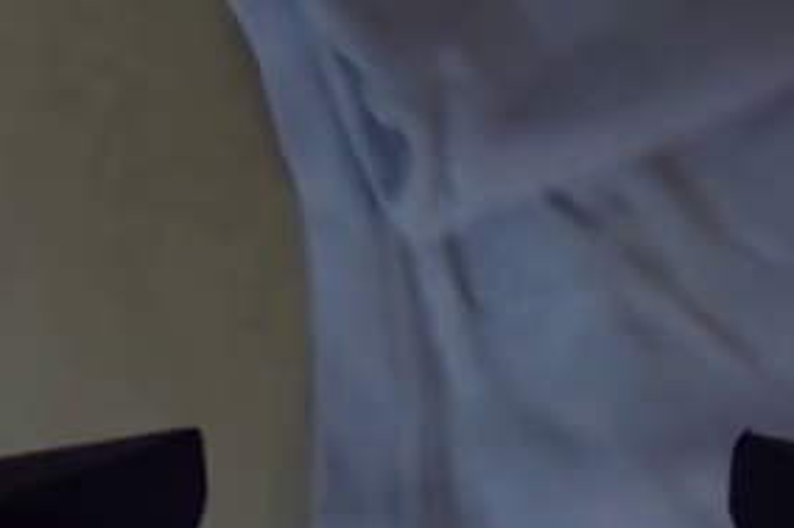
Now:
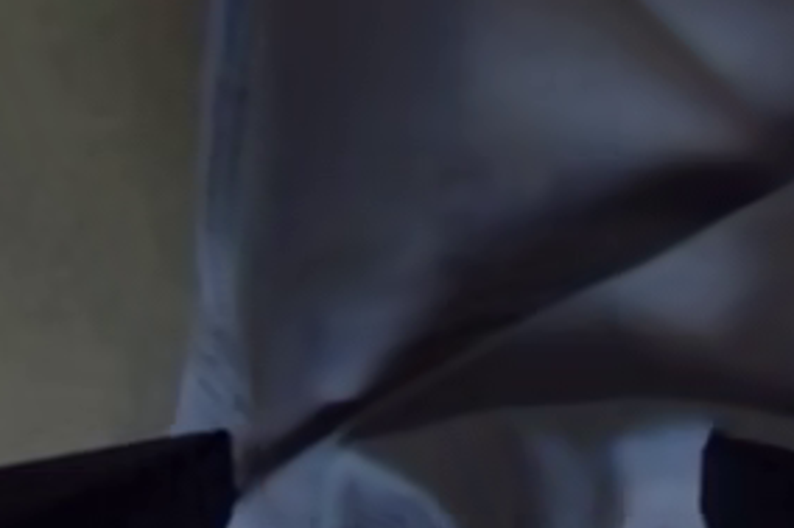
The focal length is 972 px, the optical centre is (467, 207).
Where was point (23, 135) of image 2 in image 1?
out of view
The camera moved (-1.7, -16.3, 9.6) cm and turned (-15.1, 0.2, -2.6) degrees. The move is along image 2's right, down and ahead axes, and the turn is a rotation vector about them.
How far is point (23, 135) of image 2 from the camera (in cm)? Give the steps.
Same point in image 1: out of view, so can't triangulate
Estimated depth ~ 14.0 cm
